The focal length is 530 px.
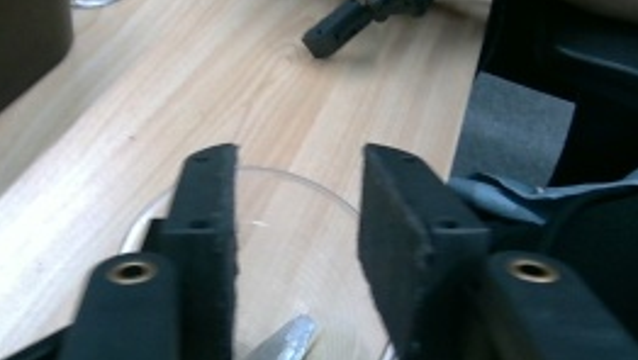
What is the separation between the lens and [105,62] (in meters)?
0.290

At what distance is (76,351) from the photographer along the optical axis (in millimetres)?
58

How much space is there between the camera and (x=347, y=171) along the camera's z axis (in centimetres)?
28.7

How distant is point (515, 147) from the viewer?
51.03 inches

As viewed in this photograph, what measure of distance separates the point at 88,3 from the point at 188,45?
0.222 ft

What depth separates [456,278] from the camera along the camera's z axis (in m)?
0.084

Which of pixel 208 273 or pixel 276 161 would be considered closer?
pixel 208 273

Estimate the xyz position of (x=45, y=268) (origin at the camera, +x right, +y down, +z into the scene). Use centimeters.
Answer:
(-11.2, 3.6, 20.5)

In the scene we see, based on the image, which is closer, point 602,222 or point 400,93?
point 602,222

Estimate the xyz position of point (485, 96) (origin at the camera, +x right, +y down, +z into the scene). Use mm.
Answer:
(413, -209, 1388)

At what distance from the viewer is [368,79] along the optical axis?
34.4 cm

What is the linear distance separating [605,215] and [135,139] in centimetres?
24.7

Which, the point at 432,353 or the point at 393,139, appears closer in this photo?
the point at 432,353

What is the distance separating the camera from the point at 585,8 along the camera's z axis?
0.397 m

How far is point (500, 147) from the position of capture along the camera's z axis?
1.282 metres

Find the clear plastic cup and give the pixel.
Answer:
(320, 278)

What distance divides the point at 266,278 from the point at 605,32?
323mm

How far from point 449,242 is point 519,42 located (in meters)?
0.391
